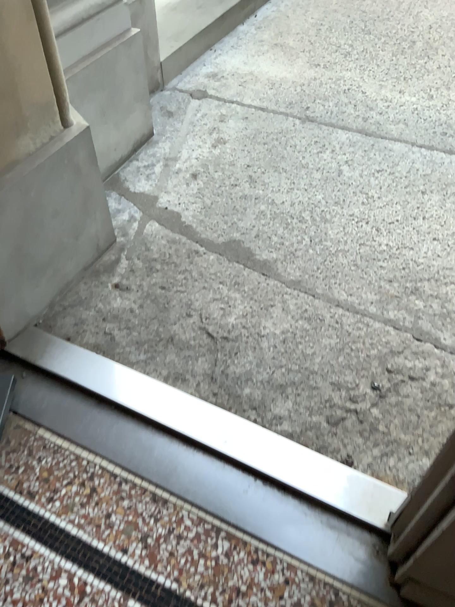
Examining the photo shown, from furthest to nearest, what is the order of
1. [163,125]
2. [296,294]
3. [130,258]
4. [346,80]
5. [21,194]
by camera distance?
[346,80] > [163,125] > [130,258] > [296,294] > [21,194]

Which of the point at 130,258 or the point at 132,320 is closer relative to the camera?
the point at 132,320

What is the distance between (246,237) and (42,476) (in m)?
1.10

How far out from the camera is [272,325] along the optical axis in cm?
164

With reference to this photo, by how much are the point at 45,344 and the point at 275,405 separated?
735mm

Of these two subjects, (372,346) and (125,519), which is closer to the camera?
(125,519)

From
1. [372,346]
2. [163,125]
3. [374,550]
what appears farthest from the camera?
[163,125]

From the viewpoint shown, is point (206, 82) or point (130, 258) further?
point (206, 82)

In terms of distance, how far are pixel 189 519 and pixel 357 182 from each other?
5.06 feet

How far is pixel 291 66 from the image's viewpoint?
2.94m

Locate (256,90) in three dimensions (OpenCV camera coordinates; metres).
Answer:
(0.16, -1.12, 2.75)

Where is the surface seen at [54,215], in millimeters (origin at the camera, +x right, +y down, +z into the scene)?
(-524, -248, 1545)

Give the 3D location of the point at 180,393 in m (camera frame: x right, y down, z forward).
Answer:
(-0.13, 0.28, 1.46)

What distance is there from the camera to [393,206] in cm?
206

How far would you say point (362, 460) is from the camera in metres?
1.33

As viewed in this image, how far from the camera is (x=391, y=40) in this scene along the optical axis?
3174 mm

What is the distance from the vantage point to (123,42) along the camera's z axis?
6.61ft

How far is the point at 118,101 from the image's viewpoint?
2064 millimetres

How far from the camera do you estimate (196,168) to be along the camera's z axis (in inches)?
89.1

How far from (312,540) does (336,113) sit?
206cm

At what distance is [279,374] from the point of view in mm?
1512

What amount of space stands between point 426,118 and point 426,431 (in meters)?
1.76

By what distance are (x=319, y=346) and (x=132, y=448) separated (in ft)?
2.10
